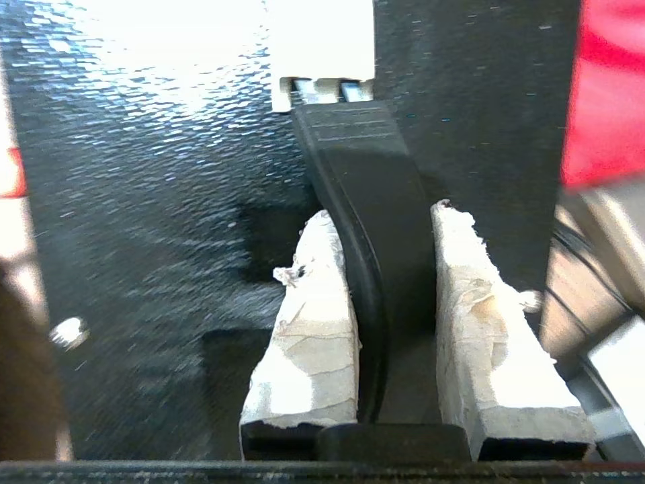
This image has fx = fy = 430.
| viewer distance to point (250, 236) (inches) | 6 |
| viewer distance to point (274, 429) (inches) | 3 |
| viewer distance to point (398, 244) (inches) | 4 |
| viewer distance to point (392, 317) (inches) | 4 |
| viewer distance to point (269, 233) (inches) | 6 |
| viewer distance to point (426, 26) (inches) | 6 |
